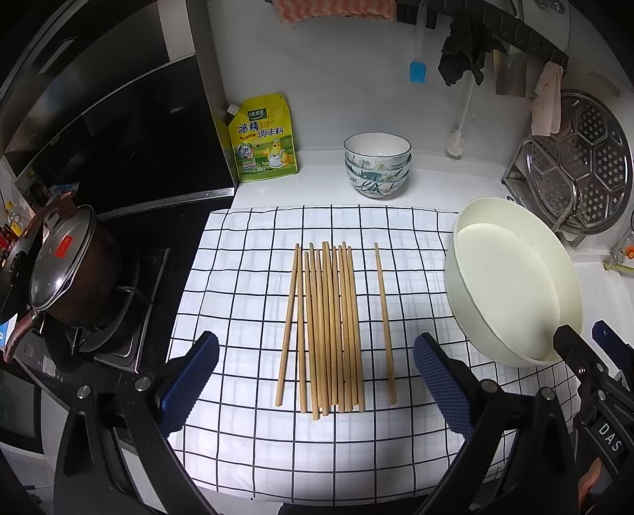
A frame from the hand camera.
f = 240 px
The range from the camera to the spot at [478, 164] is 46.0 centimeters.
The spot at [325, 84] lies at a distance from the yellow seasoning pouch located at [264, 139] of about 16.1 centimeters.
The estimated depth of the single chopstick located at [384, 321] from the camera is 30.5 centimeters.
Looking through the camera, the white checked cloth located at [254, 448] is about 22.1 centimeters away.
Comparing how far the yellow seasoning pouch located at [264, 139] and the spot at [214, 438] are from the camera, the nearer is the spot at [214, 438].
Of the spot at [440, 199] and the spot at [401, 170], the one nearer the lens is the spot at [401, 170].
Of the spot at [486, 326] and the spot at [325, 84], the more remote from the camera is the spot at [325, 84].
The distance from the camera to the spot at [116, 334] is 27.7 centimeters.
